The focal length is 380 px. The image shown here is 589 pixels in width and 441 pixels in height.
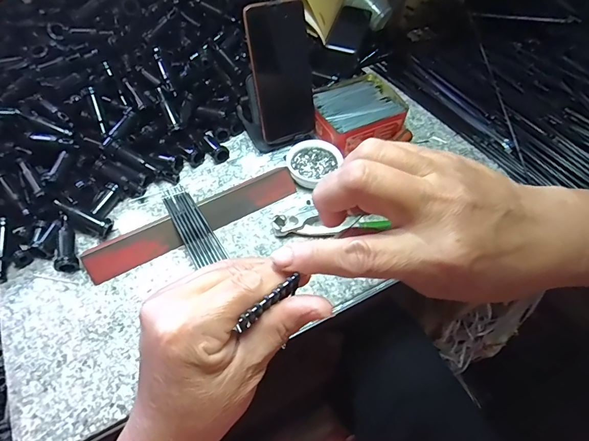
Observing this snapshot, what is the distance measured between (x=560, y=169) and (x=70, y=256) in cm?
61.7

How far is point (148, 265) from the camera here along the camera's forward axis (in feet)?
1.44

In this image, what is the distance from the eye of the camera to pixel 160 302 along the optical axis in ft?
0.61

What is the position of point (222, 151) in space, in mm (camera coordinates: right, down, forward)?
(-99, -95, 521)

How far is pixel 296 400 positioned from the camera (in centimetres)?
98.7

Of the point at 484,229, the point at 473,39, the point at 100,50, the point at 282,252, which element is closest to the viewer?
the point at 484,229

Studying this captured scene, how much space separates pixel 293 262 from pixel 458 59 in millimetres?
557

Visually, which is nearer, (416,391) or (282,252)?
(282,252)

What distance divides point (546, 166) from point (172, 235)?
49.8 centimetres

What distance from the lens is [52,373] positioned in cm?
36.8

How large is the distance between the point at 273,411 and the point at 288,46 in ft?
2.85

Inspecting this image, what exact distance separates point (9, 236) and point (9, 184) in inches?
2.78

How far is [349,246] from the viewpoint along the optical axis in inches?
6.96

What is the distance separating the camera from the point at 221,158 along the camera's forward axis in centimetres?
52.5

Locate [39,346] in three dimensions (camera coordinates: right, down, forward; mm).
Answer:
(-257, 127, 382)

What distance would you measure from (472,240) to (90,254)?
39.7 centimetres

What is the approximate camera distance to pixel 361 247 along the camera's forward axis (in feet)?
0.57

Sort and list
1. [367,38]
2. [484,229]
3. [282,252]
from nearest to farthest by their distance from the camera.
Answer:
[484,229]
[282,252]
[367,38]

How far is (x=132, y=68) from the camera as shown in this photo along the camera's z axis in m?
0.54

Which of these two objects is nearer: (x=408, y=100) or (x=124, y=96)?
(x=124, y=96)

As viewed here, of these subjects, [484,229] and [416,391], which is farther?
[416,391]

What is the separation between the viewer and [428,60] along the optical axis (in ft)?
2.09

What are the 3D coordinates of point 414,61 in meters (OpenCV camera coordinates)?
(0.209, -0.276, 0.656)
